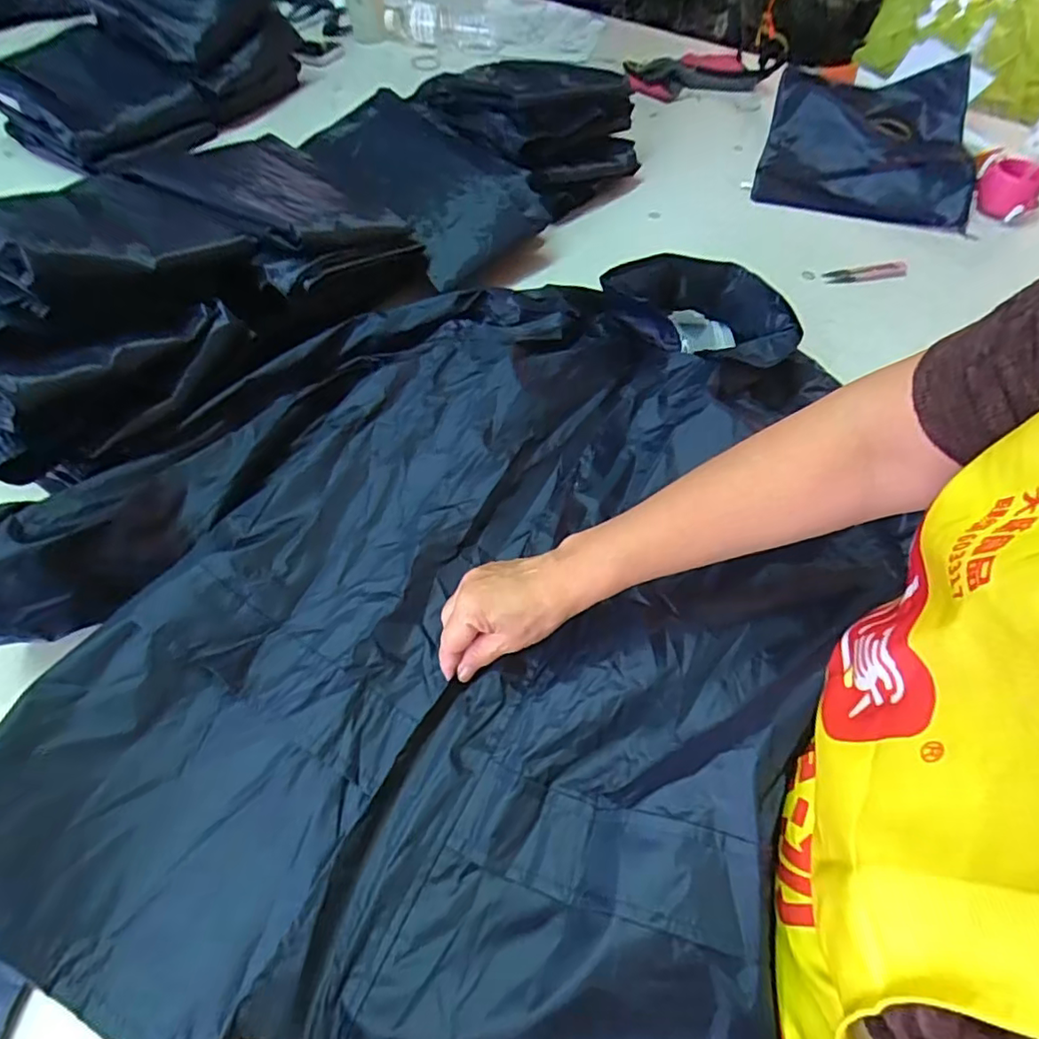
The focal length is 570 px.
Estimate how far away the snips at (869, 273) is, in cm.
72.3
